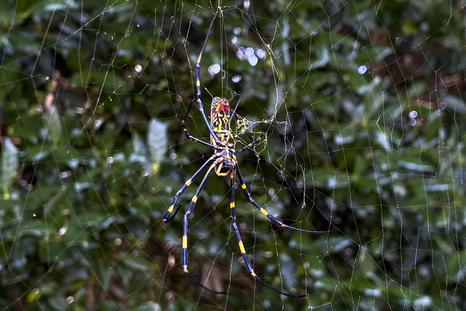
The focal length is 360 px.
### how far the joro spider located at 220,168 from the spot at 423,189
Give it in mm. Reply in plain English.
~72 mm

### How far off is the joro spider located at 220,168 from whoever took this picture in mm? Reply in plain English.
Roughly 128 mm.

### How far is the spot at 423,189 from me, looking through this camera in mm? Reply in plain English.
It's about 126 mm away.

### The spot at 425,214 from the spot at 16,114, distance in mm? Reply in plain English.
They're about 148 mm apart.

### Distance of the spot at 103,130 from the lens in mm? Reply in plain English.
It's 135 mm away.

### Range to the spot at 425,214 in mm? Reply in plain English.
Around 127 mm.

